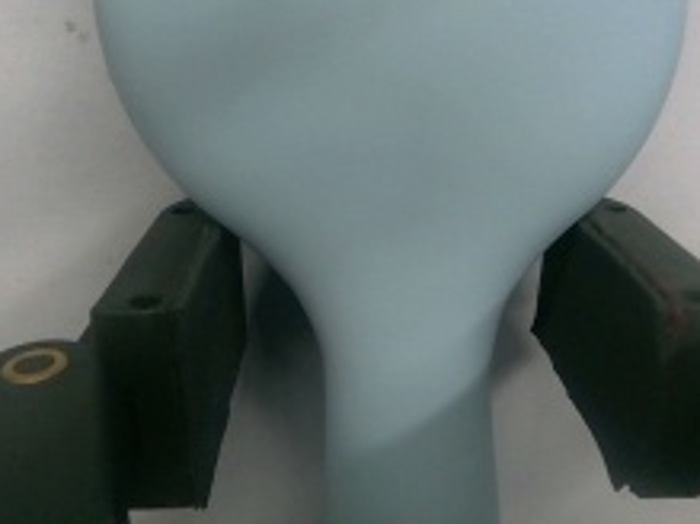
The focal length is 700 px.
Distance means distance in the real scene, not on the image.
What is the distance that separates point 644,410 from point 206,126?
5.8cm

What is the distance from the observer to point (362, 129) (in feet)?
0.26

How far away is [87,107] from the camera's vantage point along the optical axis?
0.367ft

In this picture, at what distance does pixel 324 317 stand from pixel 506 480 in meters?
0.05

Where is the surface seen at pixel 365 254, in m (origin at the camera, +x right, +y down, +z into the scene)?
(0.002, -0.001, 0.081)

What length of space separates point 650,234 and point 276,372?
0.189 ft

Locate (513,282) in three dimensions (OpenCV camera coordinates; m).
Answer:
(0.020, 0.003, 0.084)

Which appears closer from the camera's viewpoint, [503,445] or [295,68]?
[295,68]

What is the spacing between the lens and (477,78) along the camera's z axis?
0.08m

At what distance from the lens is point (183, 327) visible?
7.3 centimetres

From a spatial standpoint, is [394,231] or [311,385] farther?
[311,385]

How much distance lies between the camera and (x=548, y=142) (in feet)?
0.26

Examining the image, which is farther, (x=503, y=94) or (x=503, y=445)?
(x=503, y=445)

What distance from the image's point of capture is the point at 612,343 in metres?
0.08

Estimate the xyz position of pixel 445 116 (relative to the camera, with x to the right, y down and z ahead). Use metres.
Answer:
(0.011, -0.016, 0.079)

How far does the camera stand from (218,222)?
0.290 feet

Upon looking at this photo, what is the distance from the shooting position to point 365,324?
8.1cm

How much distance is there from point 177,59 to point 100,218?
40 millimetres

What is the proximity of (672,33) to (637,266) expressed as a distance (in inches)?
1.06

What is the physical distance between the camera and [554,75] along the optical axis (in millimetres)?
78
